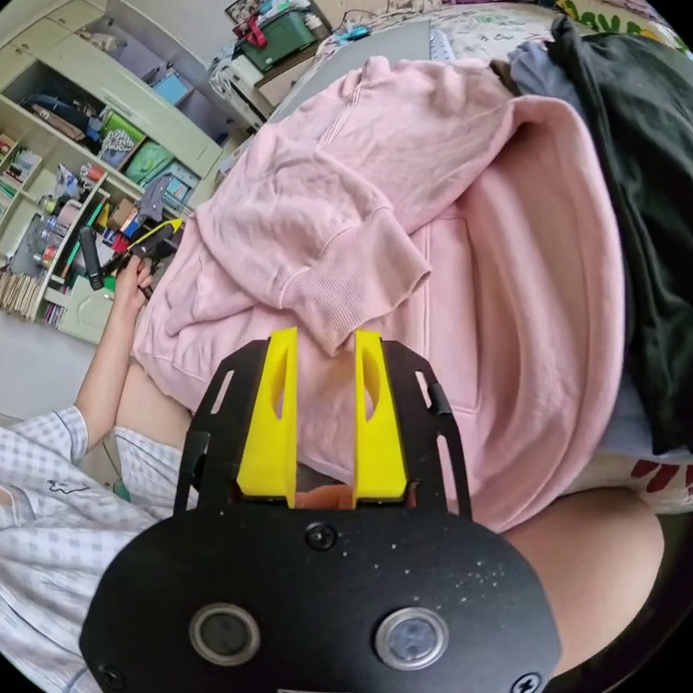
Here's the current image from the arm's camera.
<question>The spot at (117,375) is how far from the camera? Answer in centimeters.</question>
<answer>approximately 40.1 centimeters</answer>
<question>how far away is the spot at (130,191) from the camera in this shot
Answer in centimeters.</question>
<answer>approximately 147.2 centimeters</answer>
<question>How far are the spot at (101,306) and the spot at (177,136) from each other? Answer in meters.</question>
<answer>approximately 1.771 meters</answer>
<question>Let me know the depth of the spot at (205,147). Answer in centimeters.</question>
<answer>approximately 193.5 centimeters</answer>
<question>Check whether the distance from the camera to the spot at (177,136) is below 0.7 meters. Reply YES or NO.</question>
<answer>NO</answer>
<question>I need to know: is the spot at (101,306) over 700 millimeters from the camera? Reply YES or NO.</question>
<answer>YES</answer>
